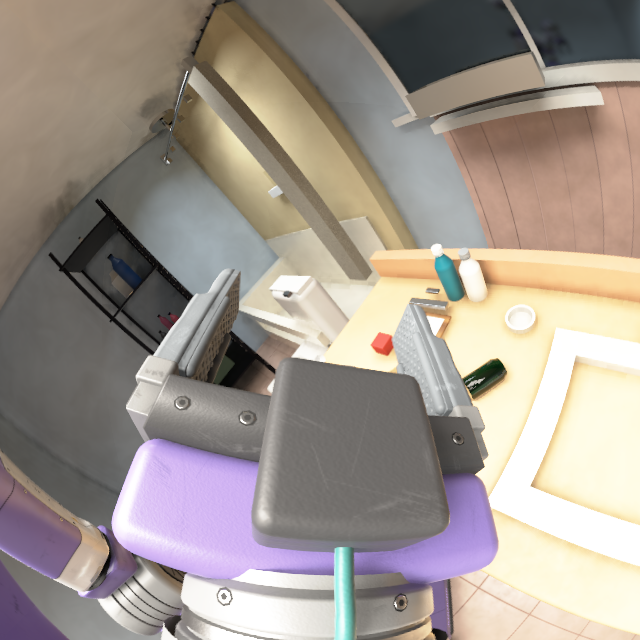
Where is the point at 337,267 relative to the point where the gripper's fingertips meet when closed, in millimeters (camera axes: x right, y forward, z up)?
(160, 2363, 475)

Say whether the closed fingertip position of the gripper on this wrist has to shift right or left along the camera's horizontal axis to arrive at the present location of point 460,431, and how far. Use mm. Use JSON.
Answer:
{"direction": "right", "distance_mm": 42}

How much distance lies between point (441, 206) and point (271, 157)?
99.2cm

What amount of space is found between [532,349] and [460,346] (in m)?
0.188

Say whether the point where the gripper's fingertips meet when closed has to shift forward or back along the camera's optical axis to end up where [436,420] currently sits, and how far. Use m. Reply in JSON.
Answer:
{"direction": "back", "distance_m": 0.082}

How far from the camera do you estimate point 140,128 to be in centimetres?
174.3

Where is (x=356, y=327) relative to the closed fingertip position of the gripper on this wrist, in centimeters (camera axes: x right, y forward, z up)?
(12.4, 78.7, -3.3)

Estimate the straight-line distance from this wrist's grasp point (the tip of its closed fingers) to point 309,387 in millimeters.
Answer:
110

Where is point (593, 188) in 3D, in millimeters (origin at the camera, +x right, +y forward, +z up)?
(1062, 611, 511)

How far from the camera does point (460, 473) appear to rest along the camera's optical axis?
6.4 cm

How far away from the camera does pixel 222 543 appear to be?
0.039m

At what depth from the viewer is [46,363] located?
184.3 centimetres

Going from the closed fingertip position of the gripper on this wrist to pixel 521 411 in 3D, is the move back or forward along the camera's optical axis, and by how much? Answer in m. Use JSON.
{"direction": "forward", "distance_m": 0.276}

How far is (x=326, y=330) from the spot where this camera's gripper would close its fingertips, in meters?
1.461

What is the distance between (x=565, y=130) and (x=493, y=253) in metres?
0.651

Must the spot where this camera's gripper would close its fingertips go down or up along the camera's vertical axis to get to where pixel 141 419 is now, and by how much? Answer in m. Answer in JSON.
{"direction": "down", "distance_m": 0.038}

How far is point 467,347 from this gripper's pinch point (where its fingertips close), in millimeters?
595

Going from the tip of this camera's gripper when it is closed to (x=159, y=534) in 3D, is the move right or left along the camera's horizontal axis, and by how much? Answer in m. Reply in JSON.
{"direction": "left", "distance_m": 0.032}

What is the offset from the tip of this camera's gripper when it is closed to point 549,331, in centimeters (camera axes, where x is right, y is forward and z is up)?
(53.0, 33.1, -3.4)

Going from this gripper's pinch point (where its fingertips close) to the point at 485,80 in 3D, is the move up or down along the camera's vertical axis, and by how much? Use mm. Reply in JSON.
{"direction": "up", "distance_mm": 619}
